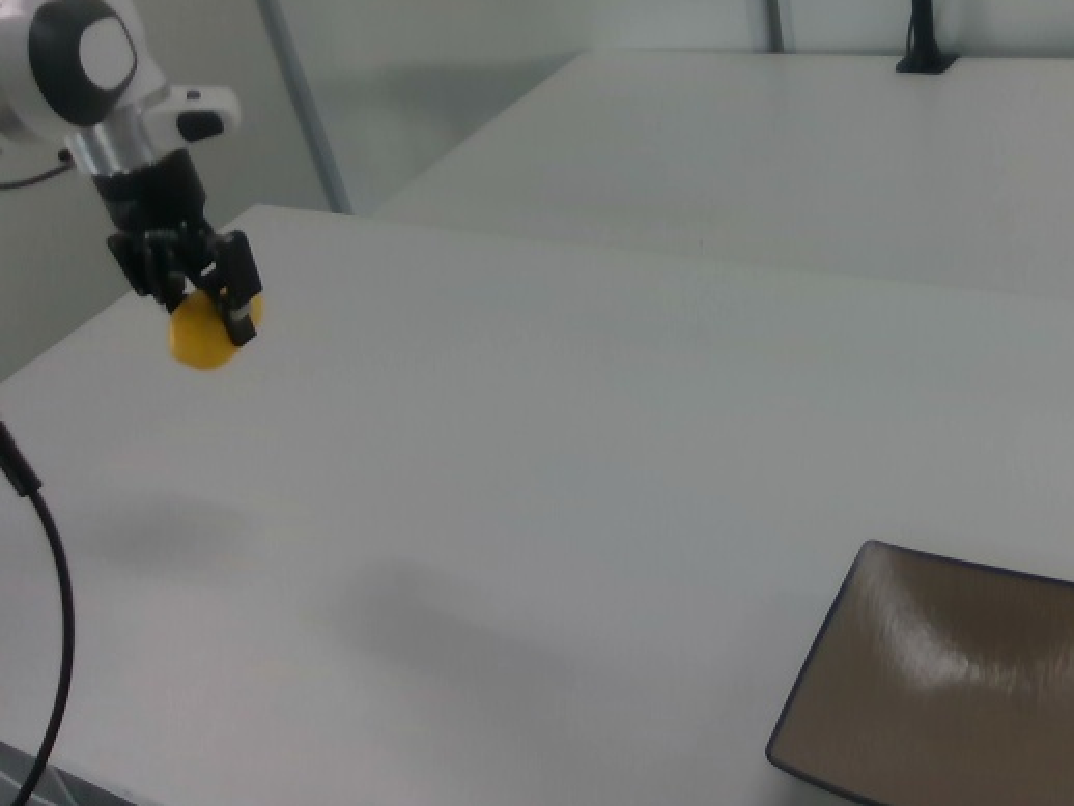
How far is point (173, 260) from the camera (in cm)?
102.7
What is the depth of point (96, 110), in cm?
87.6
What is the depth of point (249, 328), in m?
1.07
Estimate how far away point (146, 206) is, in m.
0.99
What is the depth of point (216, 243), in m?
1.00
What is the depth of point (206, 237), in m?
1.02
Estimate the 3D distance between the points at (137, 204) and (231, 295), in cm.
10.1
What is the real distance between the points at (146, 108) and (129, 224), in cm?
9.8
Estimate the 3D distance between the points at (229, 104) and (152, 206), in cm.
10.1
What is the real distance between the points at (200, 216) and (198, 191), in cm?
2.0
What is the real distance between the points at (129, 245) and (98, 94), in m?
0.23
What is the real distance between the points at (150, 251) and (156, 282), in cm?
3.6
